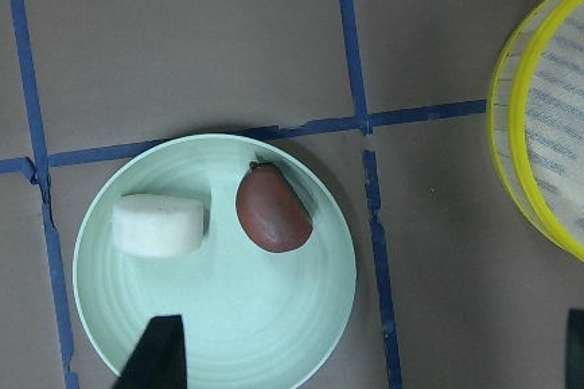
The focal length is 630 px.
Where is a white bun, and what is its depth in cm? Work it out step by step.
Position in the image: (159, 225)
Endpoints: (112, 224), (204, 229)
Apparent span = √((204 − 112)² + (229 − 224)²) = 92 px
Real span ≈ 6.5 cm
Depth = focal length × real span / apparent span = 630 × 6.5 / 92 = 44.5 cm
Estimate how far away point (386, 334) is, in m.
0.490
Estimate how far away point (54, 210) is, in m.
0.478
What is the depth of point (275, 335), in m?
0.475
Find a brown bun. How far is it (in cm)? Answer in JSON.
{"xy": [272, 207], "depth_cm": 43.7}
